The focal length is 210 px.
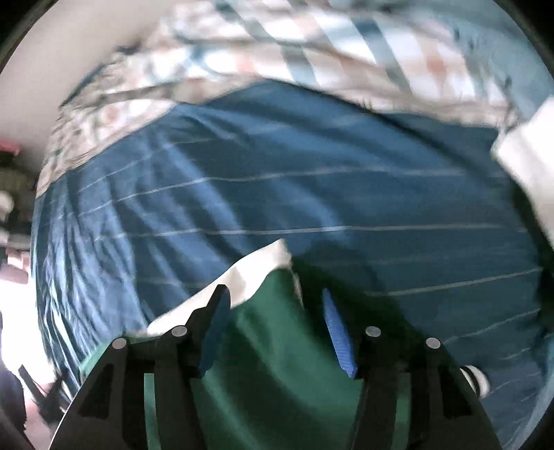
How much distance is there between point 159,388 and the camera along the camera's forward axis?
4.7cm

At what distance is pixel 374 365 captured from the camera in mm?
62

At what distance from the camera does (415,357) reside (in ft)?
0.210

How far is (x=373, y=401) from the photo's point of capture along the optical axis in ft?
0.148

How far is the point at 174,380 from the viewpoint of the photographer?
0.171 ft

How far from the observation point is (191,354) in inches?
2.73

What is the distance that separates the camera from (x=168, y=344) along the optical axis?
7.1 cm

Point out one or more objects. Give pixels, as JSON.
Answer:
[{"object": "white band", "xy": [249, 273]}, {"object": "patterned checked quilt", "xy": [311, 52]}, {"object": "sheet", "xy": [311, 173]}, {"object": "garment", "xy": [274, 346]}]

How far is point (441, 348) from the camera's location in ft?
0.201
